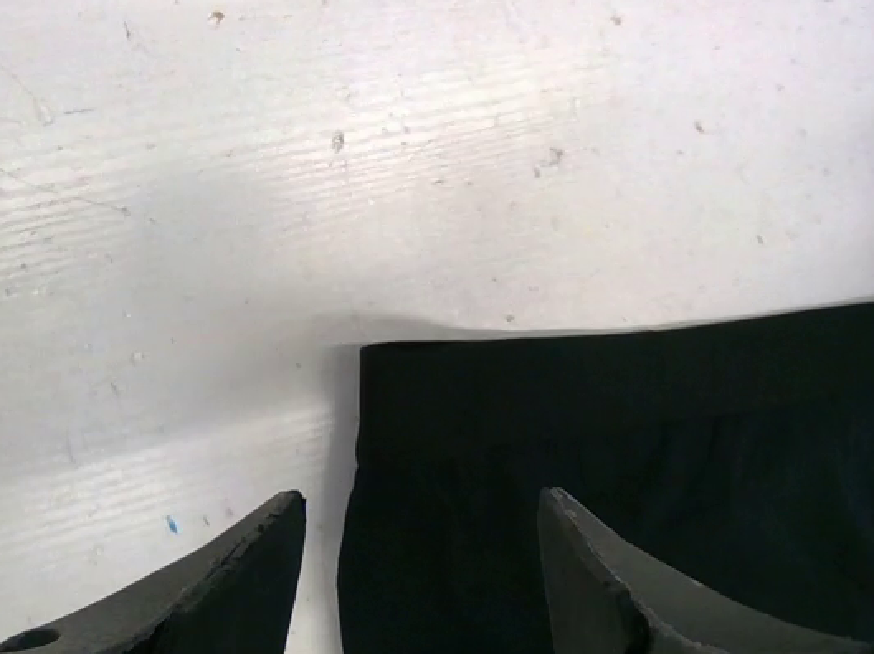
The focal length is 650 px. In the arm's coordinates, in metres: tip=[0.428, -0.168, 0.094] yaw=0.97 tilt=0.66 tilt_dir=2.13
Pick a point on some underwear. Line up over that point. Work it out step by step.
Underwear: pixel (663, 450)
Where the gripper would land: (363, 406)
Offset right in the picture ≈ 0.122 m
Offset up in the picture ≈ -0.027 m
Picture right, in the arm's axes = (cos(yaw), sin(yaw)) = (cos(0.97), sin(0.97)) = (0.565, 0.825)
Picture up, in the arm's axes = (-sin(yaw), cos(yaw)) = (-0.825, 0.565)
Move = offset right × picture right + offset up × picture up = 0.122 × (0.565, 0.825) + (-0.027) × (-0.825, 0.565) = (0.091, 0.085) m
Goal = tip + move = (0.428, -0.168) + (0.091, 0.085) = (0.519, -0.083) m
Length of the move = √(0.091² + 0.085²) = 0.125 m
Lined up already (within 0.02 m)? 0.125 ≥ 0.02, so no
